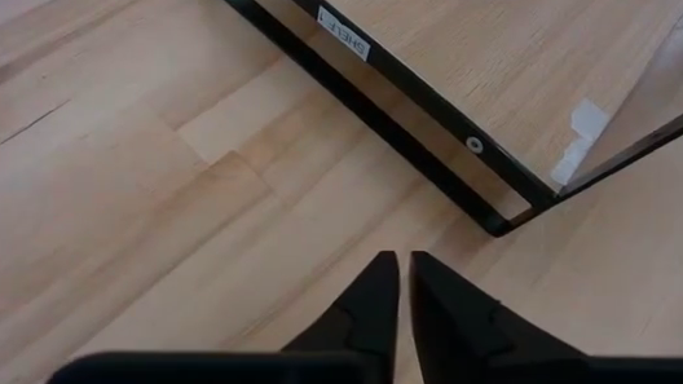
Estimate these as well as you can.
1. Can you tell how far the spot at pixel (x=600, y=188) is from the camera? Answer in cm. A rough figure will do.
Approx. 21 cm.
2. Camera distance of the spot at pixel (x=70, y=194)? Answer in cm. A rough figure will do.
Approx. 17 cm.
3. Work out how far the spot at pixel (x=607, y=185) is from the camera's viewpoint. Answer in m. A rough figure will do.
Approx. 0.21 m.
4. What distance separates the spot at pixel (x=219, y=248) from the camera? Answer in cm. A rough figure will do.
Approx. 17 cm.
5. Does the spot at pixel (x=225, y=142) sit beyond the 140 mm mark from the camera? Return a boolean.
True
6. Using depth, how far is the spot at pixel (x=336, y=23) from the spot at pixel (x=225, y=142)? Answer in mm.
Approx. 70 mm.
